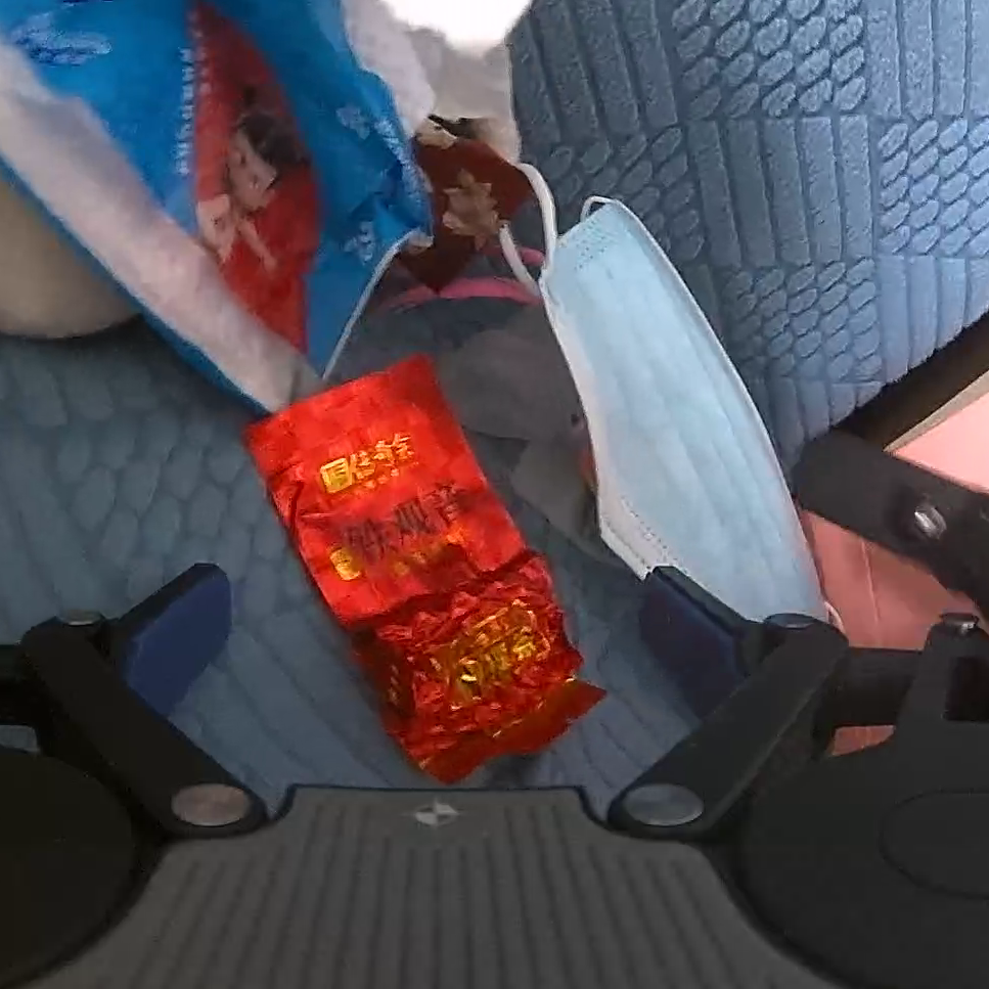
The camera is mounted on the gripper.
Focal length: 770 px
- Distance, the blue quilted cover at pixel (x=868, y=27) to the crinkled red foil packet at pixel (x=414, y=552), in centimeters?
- Just about 20.1 centimeters.
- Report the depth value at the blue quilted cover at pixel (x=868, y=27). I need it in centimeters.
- Estimated at 18.2 centimeters.
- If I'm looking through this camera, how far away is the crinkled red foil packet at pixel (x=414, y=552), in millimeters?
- Its depth is about 187 millimeters.
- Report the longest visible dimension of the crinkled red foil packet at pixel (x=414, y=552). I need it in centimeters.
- I'd say 10.1 centimeters.
